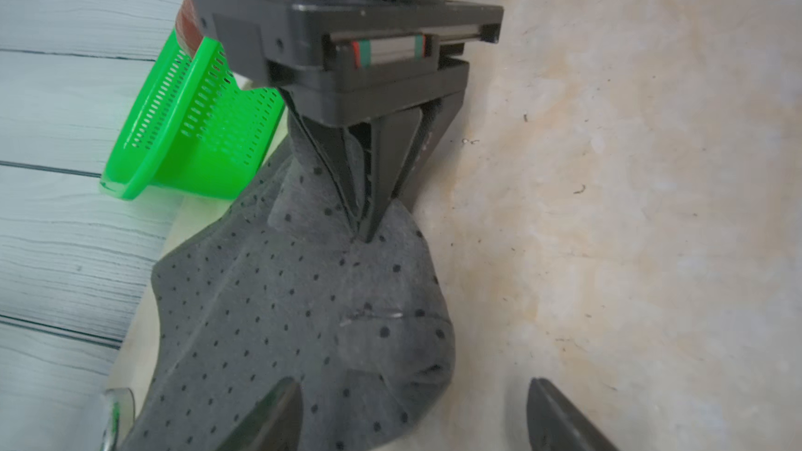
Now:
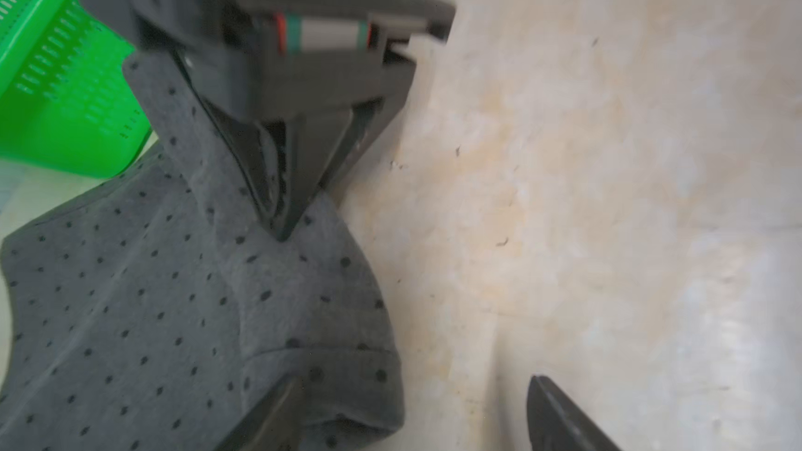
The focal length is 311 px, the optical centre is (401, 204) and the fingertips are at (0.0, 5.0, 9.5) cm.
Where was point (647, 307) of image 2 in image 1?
[755, 226]
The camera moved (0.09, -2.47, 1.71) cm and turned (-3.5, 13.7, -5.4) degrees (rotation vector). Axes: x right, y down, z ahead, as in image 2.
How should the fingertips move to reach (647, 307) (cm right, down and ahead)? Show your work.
Same point in image 1: (755, 226)
Lens distortion: small
Corrected for the turn = (755, 226) rotated by (3.5, -13.7, 5.4) degrees = (616, 228)
Disparity in y = 228 - 307 = -79 px
Pixels from centre = 228 - 204 = 24 px
Depth = (focal length · move down - pixels from centre · move ahead) / disparity = (311 · (-2.47) - 24 · 1.71) / (-79) = (-768.17 - 41.04) / (-79) = -809.21 / (-79) = 10.2 cm
Right of the camera ≈ 8.1 cm
Down from the camera ≈ 3.1 cm
Offset = (right, down, depth) - fingertips = (8.1, 3.1, 10.2) - (0.0, 5.0, 9.5) = (8.1, -1.9, 0.7) cm
Would the fingertips close on that exact spot? no
